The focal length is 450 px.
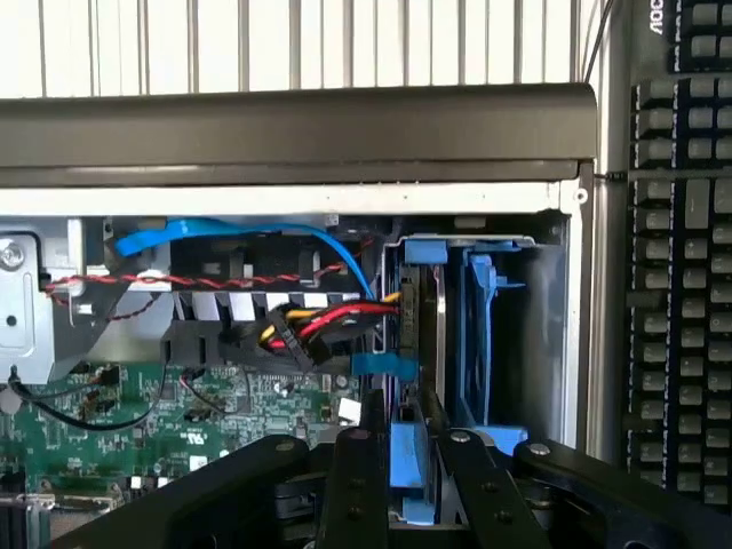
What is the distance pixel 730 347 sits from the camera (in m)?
0.290

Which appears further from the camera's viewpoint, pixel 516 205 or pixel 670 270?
pixel 670 270

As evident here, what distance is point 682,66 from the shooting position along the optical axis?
287 millimetres

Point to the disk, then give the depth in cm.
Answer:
(426, 343), 18.6 cm

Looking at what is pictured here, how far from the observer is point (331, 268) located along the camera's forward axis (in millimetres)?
232

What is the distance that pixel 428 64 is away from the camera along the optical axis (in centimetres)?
33.6

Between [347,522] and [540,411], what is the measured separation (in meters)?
0.147

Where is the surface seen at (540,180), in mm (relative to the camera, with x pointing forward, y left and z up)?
(160, -62, 35)

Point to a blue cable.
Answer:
[204, 228]

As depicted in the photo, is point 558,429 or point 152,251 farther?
point 152,251

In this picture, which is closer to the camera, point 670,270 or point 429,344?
point 429,344

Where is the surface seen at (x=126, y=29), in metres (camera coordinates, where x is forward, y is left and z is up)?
(0.348, 0.187, 0.196)

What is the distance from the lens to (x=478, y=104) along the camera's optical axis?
0.525 feet

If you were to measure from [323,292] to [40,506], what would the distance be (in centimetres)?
30.9

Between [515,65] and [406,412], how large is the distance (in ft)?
0.902

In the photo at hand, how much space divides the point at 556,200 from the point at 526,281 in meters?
0.057

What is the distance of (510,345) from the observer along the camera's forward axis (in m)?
0.216

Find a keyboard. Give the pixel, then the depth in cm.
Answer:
(675, 252), 28.8 cm

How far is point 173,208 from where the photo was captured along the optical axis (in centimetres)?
17.1

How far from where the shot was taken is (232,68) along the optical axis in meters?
0.346
